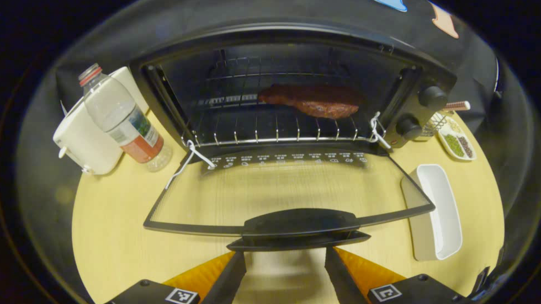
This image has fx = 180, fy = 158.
**Which one is closer up, the surface at (362, 119) or the surface at (258, 152)?**
The surface at (362, 119)

**Work out how far the surface at (386, 265) is from the camera's viewpoint.**
0.133 meters

**Which is nearer to us in this shot, the surface at (193, 290) or the surface at (196, 258)?**
The surface at (193, 290)

**For this image, determine the depth of the surface at (392, 123).**
0.176 meters

**Could you estimate how far the surface at (303, 280) is from the camera?**
0.139 meters

